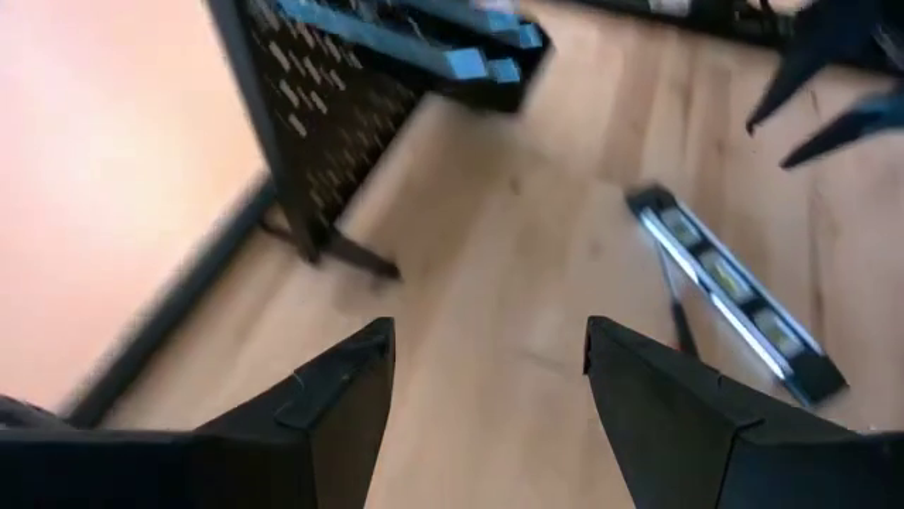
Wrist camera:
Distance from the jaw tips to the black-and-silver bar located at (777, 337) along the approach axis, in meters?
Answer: approximately 0.223 meters
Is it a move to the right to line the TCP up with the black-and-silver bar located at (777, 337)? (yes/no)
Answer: yes
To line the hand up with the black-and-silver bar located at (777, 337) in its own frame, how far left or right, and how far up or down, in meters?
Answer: right: 0.246 meters; down: 0.127 meters
